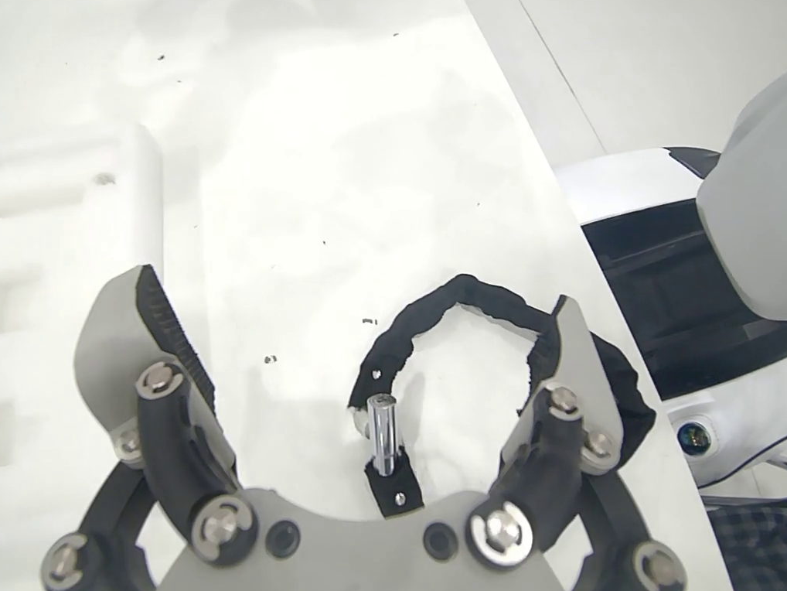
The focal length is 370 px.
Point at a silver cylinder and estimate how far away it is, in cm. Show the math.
Position in the image: (383, 435)
Edge pixels: (380, 393), (386, 475)
Span in the image = sqrt((386 - 380)**2 + (475 - 393)**2) = 82 px
Physical span ~ 5.0 cm
Distance = focal length * physical span / span in the image = 370 * 5.0 / 82 = 22.6 cm
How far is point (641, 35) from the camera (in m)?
1.378
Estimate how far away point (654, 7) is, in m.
1.448
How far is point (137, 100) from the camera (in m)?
0.361
